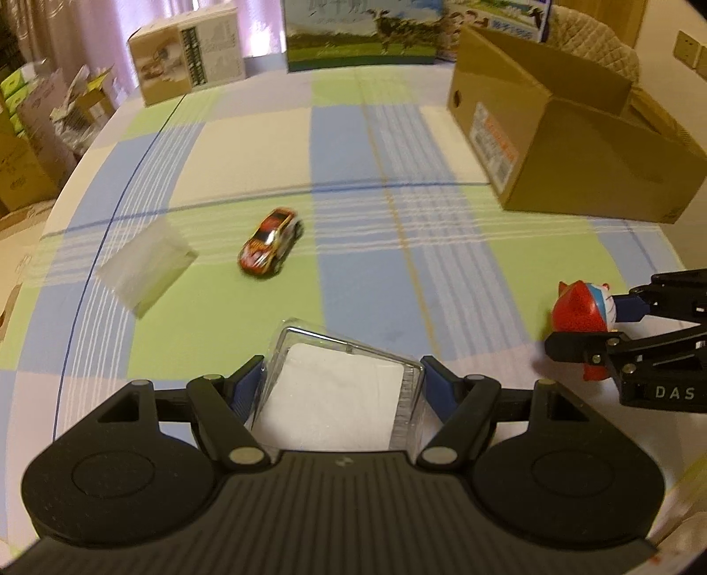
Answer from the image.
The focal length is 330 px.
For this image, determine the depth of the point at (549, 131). Around 20.7 cm.
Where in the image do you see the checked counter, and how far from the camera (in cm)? (363, 274), 24.5 cm
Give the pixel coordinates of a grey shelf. I can't find the grey shelf in this picture.
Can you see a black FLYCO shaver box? no
